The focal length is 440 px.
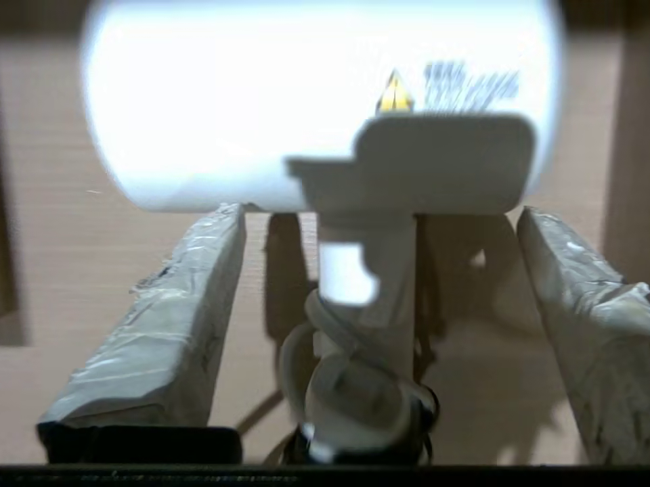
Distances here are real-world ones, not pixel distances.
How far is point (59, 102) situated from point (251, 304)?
114 mm

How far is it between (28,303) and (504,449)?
8.65 inches

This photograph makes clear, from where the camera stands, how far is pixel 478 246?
0.184m

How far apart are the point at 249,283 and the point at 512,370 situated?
0.123 metres

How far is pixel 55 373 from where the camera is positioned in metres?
0.194

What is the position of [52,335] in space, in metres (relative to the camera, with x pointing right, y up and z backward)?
(-0.117, -0.039, -0.192)

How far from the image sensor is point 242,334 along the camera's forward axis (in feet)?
0.640

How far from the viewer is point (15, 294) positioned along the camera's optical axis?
191 millimetres

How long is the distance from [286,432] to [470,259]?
11.4 cm

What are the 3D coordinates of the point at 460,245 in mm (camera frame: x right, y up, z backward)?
(58, -1, -184)

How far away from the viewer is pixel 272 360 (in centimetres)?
19.6

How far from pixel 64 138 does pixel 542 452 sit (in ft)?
0.821

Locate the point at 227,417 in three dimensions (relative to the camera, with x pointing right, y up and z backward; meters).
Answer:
(-0.044, -0.079, -0.200)

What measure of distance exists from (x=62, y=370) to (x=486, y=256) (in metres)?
0.191

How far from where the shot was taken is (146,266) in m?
0.189

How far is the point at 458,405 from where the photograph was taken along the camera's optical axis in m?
0.192

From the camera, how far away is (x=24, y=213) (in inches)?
7.38

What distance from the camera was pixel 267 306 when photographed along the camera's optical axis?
193mm
